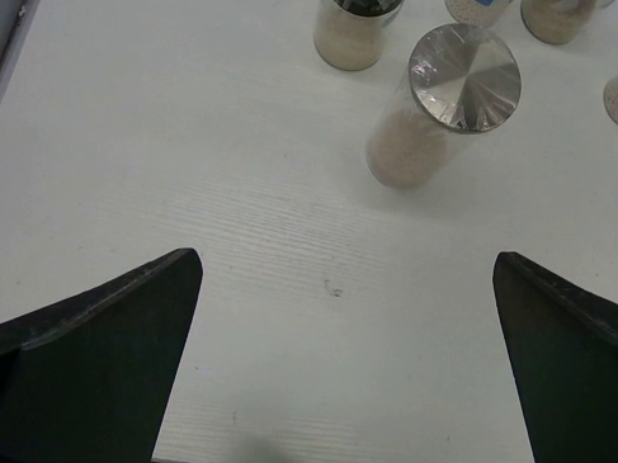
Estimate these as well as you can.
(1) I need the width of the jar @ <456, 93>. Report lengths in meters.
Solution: 0.057
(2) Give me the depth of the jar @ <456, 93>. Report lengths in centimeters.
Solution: 27.7
